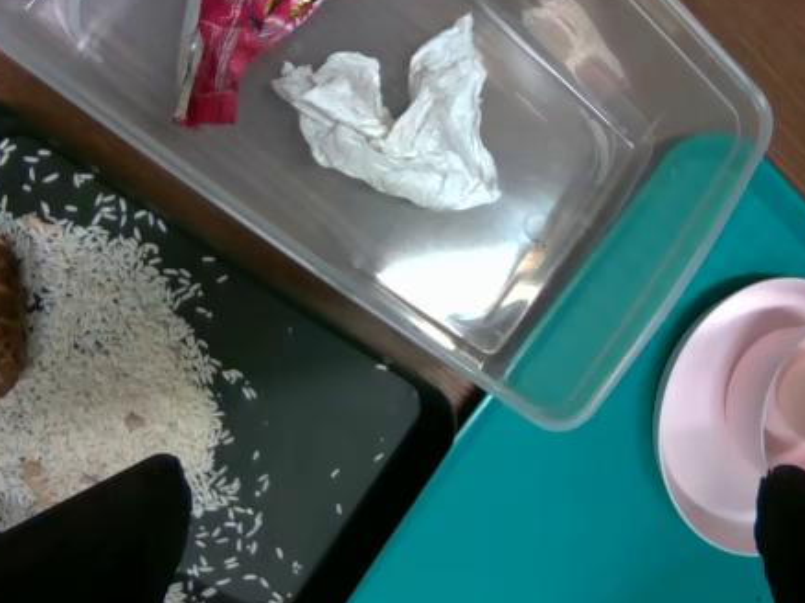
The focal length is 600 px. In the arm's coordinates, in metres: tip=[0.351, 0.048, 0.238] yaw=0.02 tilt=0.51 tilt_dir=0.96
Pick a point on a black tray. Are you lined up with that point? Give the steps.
Black tray: at (337, 414)
Spot straight below the gripper: (336, 315)
Gap right in the image ≈ 0.001 m
Gap up in the image ≈ -0.054 m
Image right, in the arm's axes = (cos(yaw), sin(yaw)) = (cos(0.02), sin(0.02)) = (1.000, 0.020)
Image up, in the arm's axes = (-sin(yaw), cos(yaw)) = (-0.020, 1.000)
Move = gap right * image right + gap up * image up = 0.001 * (1.000, 0.020) + (-0.054) * (-0.020, 1.000) = (0.002, -0.054) m
Target = tip + move = (0.351, 0.048) + (0.002, -0.054) = (0.353, -0.006) m
Distance to move = sqrt(0.002^2 + (-0.054)^2) = 0.054 m
Lined up (within 0.02 m)? 0.054 >= 0.02, so no
